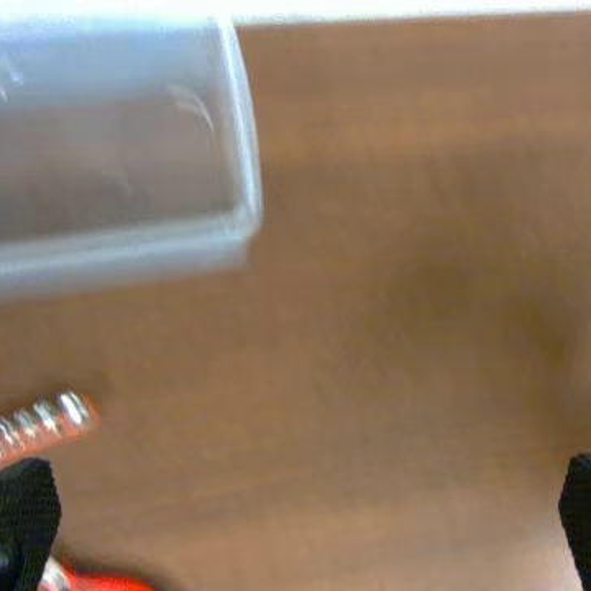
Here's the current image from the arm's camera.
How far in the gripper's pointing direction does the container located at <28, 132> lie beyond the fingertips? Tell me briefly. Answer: 37.6 centimeters along the approach axis.
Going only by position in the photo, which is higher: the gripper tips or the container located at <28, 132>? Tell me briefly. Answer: In the photo, the container located at <28, 132> appears higher than the gripper tips.
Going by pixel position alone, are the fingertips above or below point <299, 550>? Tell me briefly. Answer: In the photo, the fingertips are above point <299, 550>.
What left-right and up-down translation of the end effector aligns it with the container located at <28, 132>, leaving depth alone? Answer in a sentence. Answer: You'd go 23.3 centimeters to the left and 0.2 centimeters up.
